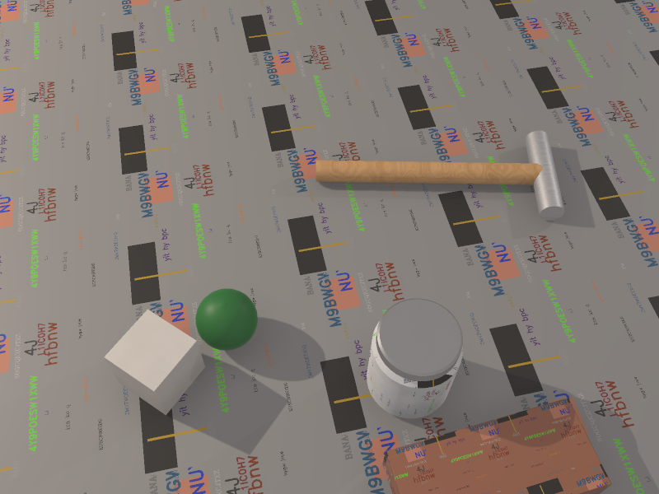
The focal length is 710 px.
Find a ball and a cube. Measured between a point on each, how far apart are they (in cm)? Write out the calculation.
Ball: pixel (226, 319), depth ≈ 65.4 cm
Cube: pixel (156, 361), depth ≈ 62.7 cm
Difference in the image plane ≈ 6.8 cm
Depth difference = 65.4 − 62.7 = 2.7 cm
Total distance = √(difference in the image plane² + depth difference²) = √(6.8² + 2.7²) = 7.3 cm
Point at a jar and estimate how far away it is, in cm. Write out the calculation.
Position in the image: (413, 357)
Edge pixels: (371, 344), (456, 372)
Span in pixels = √((456 − 371)² + (372 − 344)²) = 89 px
Physical span ≈ 7.6 cm
Distance from the camera = focal length × physical span / span in pixels = 710 × 7.6 / 89 = 60.6 cm
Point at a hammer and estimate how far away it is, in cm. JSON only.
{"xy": [461, 173], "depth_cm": 79.7}
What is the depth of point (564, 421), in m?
0.625
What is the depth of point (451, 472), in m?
0.599
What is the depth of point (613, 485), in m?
0.632
